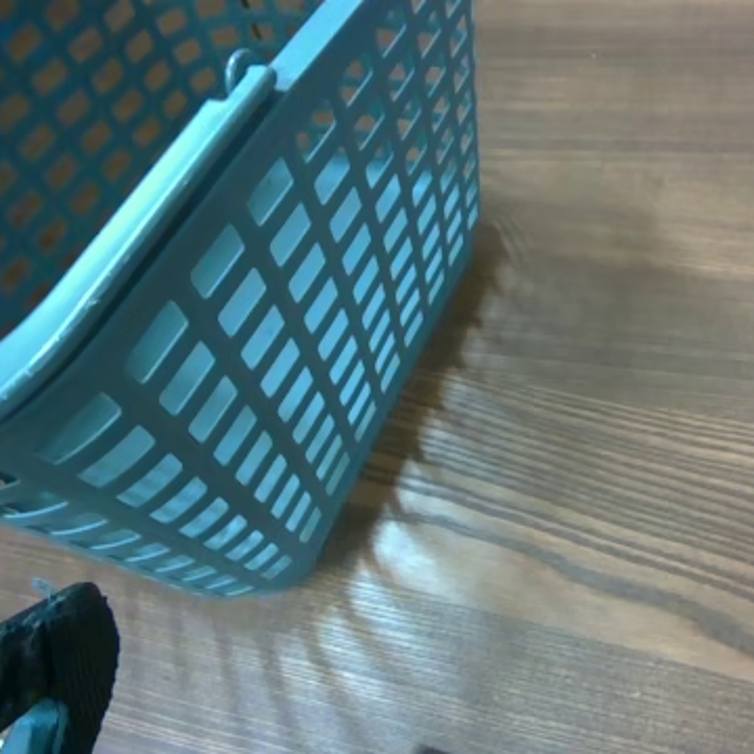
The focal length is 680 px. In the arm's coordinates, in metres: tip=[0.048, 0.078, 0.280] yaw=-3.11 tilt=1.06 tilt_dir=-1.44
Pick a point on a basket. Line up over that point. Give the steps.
Basket: pixel (128, 275)
Where the gripper would land: below the picture
Gap right in the picture ≈ -0.095 m
Gap up in the picture ≈ 0.096 m
Picture right, in the arm's axes = (cos(yaw), sin(yaw)) = (cos(-3.11), sin(-3.11)) = (-1.000, -0.032)
Picture up, in the arm's axes = (-sin(yaw), cos(yaw)) = (0.032, -1.000)
Move = gap right × picture right + gap up × picture up = -0.095 × (-1.000, -0.032) + 0.096 × (0.032, -1.000) = (0.098, -0.093) m
Goal = tip + move = (0.048, 0.078) + (0.098, -0.093) = (0.146, -0.015) m
Distance to move = √(0.098² + (-0.093)²) = 0.135 m
Lined up to begin with (within 0.02 m)? 0.135 ≥ 0.02, so no
